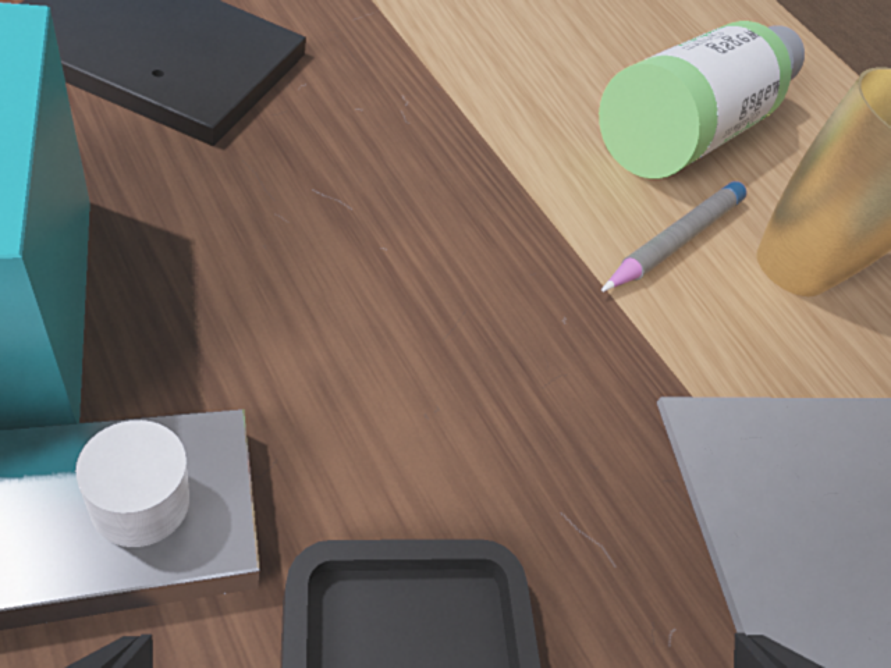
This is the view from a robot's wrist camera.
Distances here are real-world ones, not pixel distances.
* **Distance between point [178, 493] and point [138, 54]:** 20 cm
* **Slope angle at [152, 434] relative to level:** 0 deg
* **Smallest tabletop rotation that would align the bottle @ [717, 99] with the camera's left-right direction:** 43 deg
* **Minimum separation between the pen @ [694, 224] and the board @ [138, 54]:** 16 cm
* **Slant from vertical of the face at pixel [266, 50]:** 90 deg
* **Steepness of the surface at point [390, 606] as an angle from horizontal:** 0 deg
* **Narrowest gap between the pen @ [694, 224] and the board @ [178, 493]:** 14 cm
